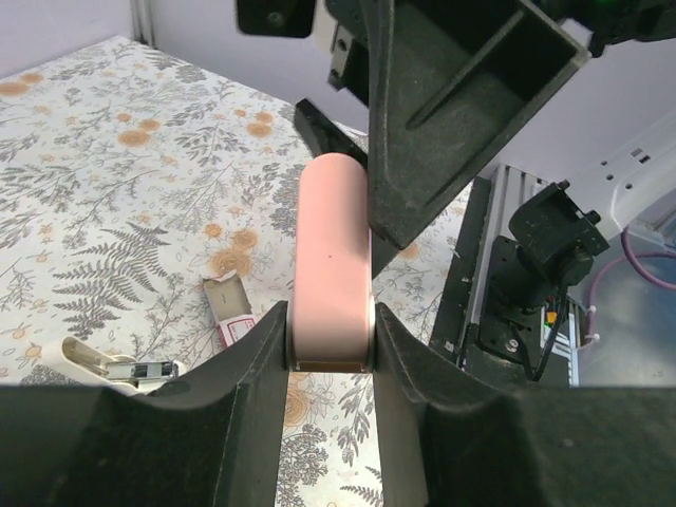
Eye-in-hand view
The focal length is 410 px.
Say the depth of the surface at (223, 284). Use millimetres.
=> 437mm
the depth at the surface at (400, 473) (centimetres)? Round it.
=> 7cm
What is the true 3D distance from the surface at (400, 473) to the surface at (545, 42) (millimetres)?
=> 122mm
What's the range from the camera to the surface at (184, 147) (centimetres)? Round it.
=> 58cm
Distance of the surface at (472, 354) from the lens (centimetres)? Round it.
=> 45cm
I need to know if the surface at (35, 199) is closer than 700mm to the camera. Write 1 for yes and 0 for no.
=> 1
